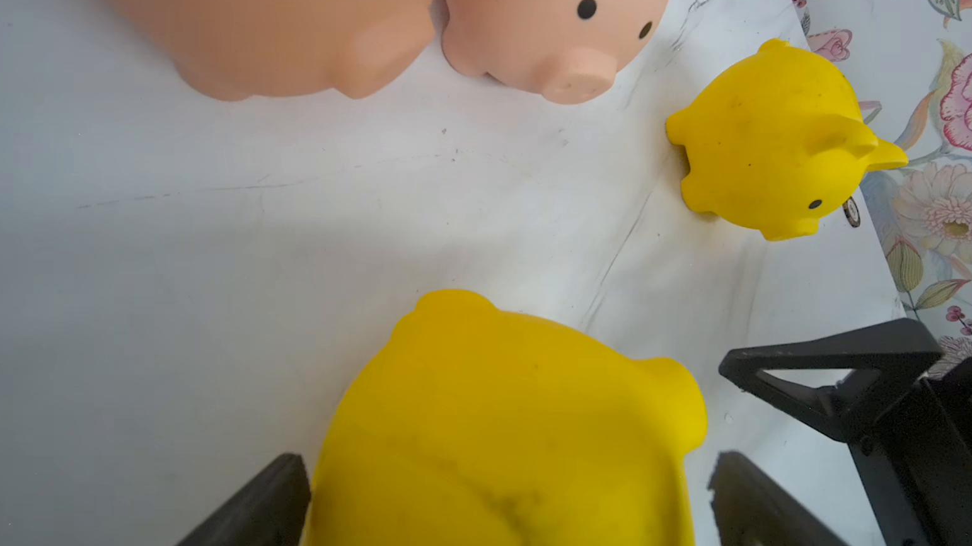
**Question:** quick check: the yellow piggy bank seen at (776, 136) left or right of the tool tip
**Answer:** right

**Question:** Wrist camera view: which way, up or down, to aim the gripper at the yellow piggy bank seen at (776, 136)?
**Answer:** up

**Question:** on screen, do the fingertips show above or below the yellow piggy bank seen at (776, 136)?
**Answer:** below

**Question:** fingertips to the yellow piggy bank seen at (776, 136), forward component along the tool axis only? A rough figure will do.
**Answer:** around 185 millimeters

